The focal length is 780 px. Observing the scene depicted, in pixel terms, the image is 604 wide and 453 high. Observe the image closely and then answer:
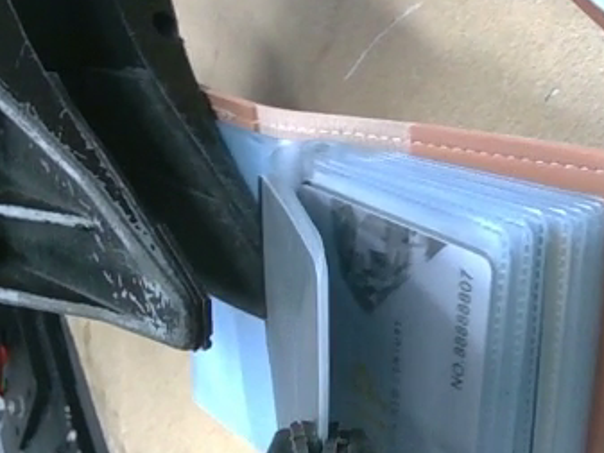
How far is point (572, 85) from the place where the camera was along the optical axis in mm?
166

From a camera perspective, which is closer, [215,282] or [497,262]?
[497,262]

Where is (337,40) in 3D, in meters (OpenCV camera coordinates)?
(0.011, -0.056, 0.238)

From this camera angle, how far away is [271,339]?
0.592 ft

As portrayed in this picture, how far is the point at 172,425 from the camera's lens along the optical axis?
335 mm

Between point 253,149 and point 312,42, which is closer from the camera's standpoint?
point 253,149

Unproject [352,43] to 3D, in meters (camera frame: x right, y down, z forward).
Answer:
(0.015, -0.054, 0.232)

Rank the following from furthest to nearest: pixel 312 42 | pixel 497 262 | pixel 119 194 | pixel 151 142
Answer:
pixel 312 42
pixel 151 142
pixel 119 194
pixel 497 262

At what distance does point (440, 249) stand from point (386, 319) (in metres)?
0.021

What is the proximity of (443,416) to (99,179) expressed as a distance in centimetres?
8.9

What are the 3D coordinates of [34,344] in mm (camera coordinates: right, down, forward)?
(-165, 74, 486)

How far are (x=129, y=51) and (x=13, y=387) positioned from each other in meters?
0.377

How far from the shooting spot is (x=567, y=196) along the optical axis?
13.3cm

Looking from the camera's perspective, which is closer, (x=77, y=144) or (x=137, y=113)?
(x=77, y=144)

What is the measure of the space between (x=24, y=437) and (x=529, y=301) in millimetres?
445

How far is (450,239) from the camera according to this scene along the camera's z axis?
12.7 centimetres

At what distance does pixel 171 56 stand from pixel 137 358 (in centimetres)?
20.3

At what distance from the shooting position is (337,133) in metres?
0.166

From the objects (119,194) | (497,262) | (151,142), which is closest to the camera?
(497,262)

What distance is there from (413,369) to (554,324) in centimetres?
2.6

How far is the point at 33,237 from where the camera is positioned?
0.636 feet

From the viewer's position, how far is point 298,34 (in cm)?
25.6

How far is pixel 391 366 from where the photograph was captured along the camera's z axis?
0.143 metres
